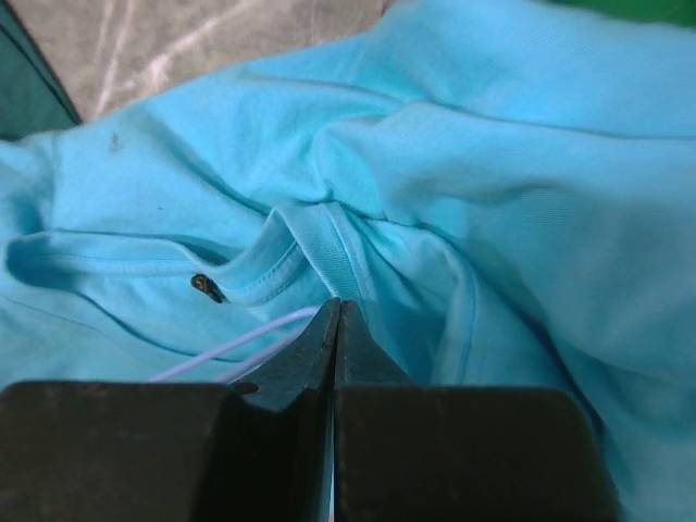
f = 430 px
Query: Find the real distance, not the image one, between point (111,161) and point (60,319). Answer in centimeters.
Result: 8.7
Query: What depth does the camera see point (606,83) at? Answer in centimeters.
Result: 9.7
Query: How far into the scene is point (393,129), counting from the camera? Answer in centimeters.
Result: 13.4
